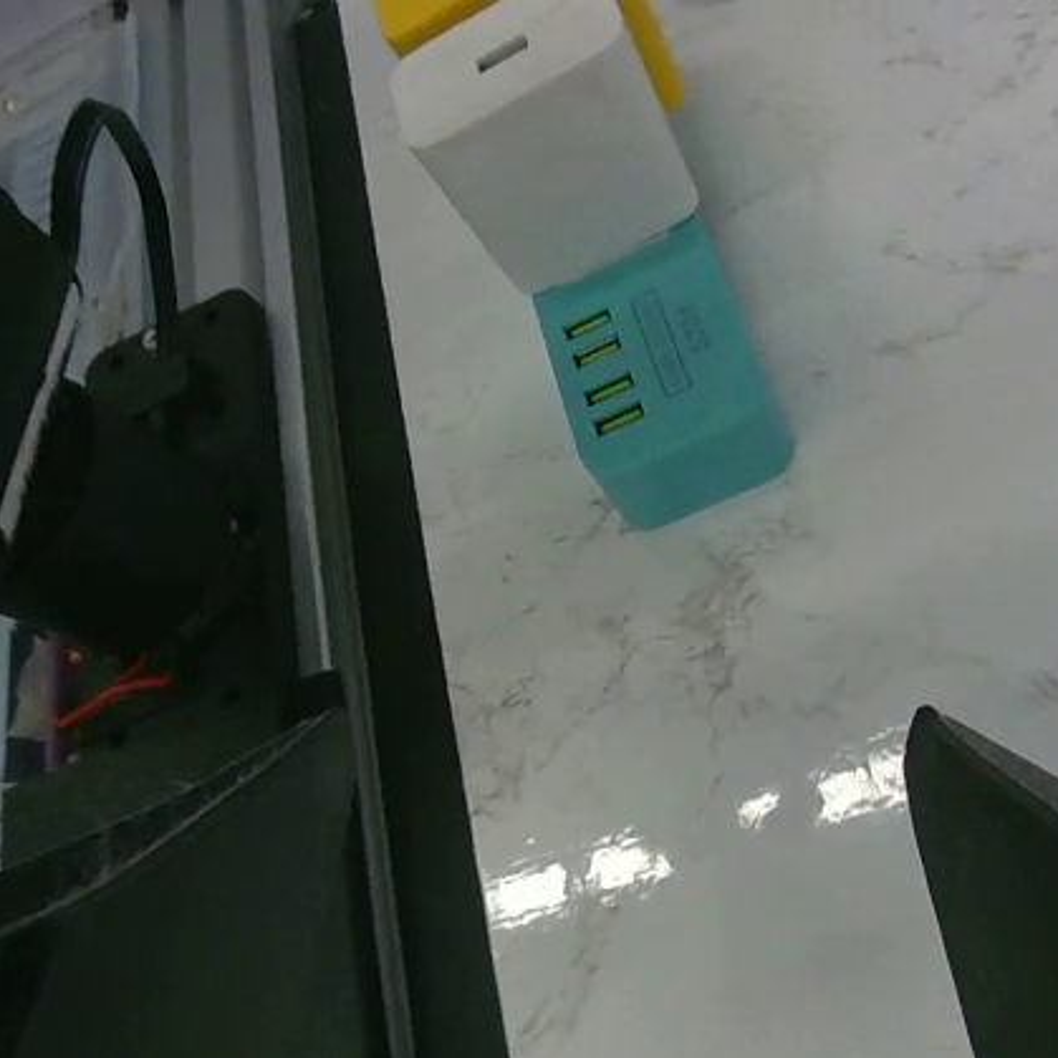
**Question:** Would the teal USB block seen at (680, 430) be too wide to fit between fingers spread 20 mm apart?
A. No
B. Yes
**Answer:** B. Yes

**Question:** Should the white plug go down or up in the frame in order to reach the teal USB block seen at (680, 430)?
A. up
B. down
**Answer:** B. down

